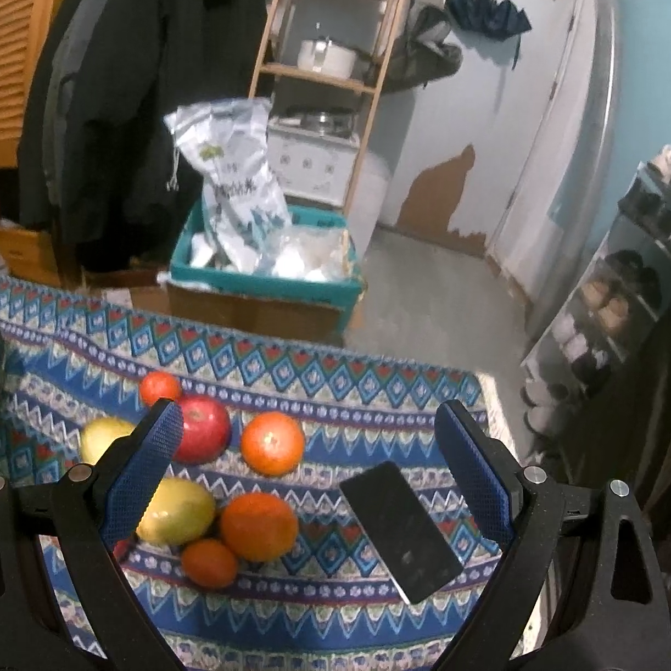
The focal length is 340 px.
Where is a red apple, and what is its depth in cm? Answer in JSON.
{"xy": [203, 429], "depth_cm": 28.6}
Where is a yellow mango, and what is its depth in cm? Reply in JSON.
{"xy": [178, 511], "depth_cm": 22.0}
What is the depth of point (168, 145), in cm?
57.1
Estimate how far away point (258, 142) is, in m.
0.63
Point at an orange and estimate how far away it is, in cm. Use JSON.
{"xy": [272, 444], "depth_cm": 29.8}
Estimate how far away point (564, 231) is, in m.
1.25
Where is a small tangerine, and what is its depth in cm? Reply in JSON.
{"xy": [161, 387], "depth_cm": 31.7}
